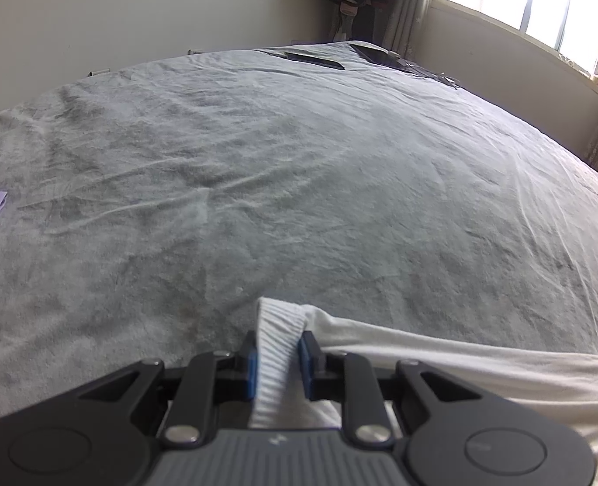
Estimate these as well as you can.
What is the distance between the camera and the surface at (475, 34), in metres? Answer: Somewhere near 1.638 metres.
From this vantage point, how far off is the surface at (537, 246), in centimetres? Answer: 29.4 centimetres, roughly.
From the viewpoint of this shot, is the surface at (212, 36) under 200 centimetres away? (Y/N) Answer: Y
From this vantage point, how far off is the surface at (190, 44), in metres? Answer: 1.232 metres, roughly.
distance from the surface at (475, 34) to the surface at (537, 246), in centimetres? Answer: Straight line: 216.2 centimetres.
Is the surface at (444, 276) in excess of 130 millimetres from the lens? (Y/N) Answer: Y
